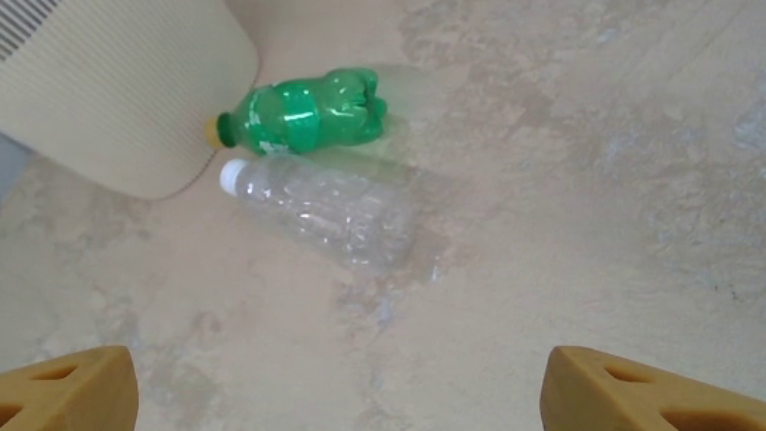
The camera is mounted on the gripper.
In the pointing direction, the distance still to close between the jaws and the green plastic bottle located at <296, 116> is 34 cm.
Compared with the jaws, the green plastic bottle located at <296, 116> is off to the left.
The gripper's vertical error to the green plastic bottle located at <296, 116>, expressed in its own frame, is 9 cm down.
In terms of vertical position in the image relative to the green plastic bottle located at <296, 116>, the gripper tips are further down.
